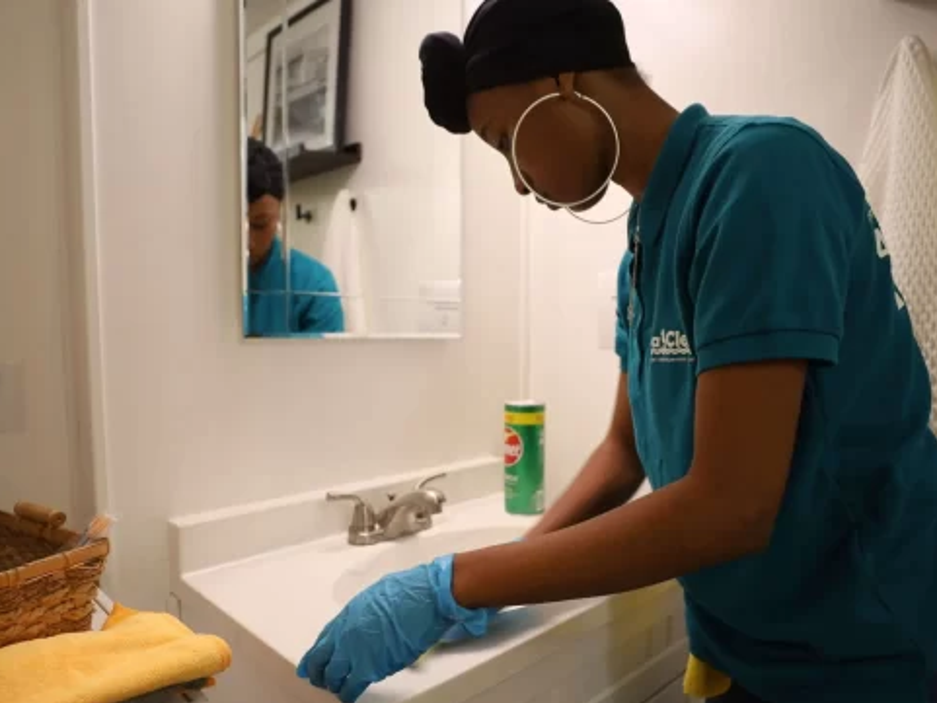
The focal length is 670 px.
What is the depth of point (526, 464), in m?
1.315
